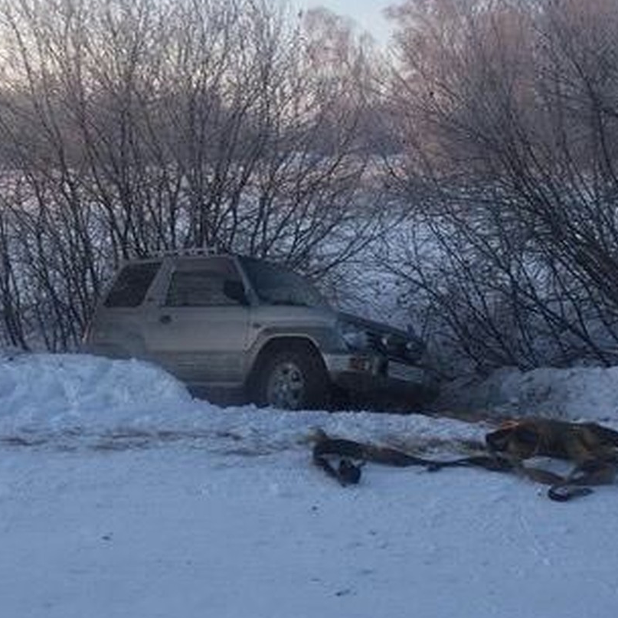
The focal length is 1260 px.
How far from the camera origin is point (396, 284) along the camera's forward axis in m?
17.9

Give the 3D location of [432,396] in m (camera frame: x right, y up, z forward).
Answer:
(1.23, -0.87, 12.62)

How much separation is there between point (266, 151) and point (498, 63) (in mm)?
3620

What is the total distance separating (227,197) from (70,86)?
272 centimetres

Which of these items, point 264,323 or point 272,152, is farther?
point 272,152

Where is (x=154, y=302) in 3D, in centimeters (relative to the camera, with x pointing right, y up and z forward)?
(-157, 7, 1277)

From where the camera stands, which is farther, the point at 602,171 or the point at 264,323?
the point at 602,171

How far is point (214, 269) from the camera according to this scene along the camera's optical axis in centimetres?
1263

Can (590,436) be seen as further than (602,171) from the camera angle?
No

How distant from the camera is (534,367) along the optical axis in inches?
620

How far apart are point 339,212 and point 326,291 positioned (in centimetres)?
118

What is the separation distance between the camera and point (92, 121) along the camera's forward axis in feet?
58.1

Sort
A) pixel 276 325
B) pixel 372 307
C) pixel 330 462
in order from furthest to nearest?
pixel 372 307, pixel 276 325, pixel 330 462

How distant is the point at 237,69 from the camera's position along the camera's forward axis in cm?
1799

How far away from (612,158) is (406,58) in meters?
4.63

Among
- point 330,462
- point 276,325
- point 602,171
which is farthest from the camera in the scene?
point 602,171

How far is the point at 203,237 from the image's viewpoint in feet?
58.7

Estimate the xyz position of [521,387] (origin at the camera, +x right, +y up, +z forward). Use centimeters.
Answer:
(226, -84, 1346)

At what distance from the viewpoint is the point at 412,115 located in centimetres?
1749

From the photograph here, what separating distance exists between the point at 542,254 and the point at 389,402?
470 centimetres

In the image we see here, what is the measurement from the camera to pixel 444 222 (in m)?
16.9

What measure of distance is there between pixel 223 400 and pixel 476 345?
5188 millimetres

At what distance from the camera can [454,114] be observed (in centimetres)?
1627
